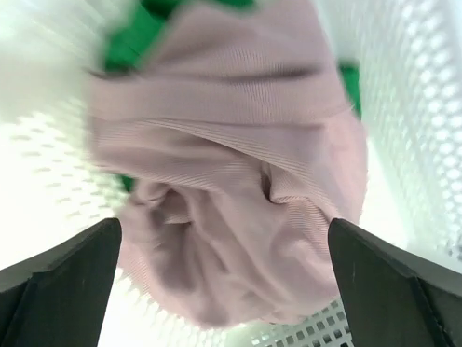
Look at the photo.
Straight-line distance, gripper fingertips to the white basket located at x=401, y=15, in cm?
Answer: 18.0
